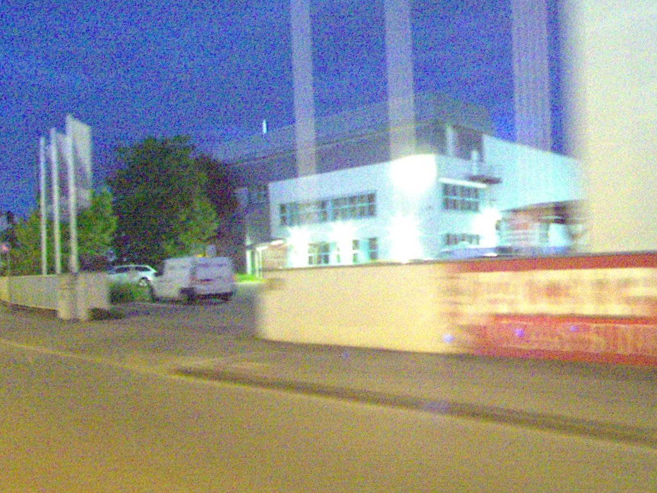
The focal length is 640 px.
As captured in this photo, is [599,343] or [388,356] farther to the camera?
[388,356]

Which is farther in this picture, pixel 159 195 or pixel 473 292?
pixel 159 195

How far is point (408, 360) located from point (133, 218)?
43.9 metres

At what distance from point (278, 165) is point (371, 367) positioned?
4868 cm

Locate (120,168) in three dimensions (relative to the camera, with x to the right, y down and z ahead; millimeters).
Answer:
(-16419, -5993, 54512)

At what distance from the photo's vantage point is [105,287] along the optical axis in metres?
21.6

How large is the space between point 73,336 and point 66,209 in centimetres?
936

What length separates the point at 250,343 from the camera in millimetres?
13479

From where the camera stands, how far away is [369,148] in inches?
1950

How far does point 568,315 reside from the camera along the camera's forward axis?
8.31m

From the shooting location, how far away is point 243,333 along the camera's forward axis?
1559cm

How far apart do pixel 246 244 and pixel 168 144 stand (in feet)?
33.1

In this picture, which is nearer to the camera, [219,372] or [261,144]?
[219,372]

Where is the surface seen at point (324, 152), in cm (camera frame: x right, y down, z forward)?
(-16, -747, 5304)

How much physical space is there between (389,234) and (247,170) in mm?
18382

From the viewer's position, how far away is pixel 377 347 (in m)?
10.9

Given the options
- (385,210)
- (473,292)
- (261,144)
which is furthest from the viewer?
(261,144)

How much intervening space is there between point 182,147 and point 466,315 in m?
47.2

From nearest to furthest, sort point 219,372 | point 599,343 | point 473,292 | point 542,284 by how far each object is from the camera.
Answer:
point 599,343, point 542,284, point 473,292, point 219,372

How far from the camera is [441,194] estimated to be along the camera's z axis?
45496 millimetres

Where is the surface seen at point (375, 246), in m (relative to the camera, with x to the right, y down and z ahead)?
(3.82, 0.00, 50.74)

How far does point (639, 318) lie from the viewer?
765cm

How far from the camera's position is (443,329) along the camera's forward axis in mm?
9888
